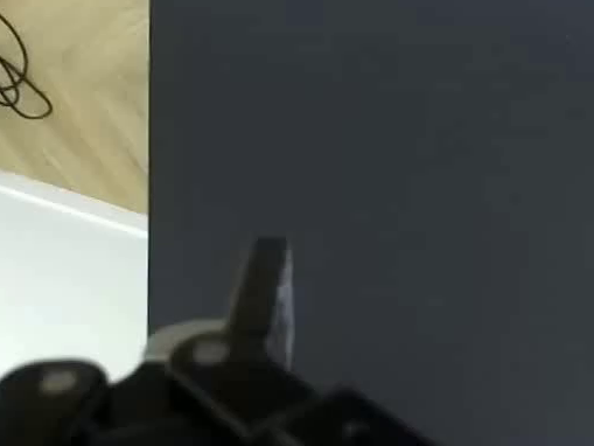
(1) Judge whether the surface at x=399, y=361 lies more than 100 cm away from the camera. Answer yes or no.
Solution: No.
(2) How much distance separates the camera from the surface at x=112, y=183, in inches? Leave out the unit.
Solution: 76.3
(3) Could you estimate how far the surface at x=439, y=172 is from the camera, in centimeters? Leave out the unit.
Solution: 71.6
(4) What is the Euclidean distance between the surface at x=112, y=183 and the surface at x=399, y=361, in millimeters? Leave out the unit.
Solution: 1236
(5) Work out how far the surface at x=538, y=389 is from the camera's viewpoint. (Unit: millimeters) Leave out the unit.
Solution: 791
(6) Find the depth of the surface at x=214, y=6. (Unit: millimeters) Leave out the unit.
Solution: 715
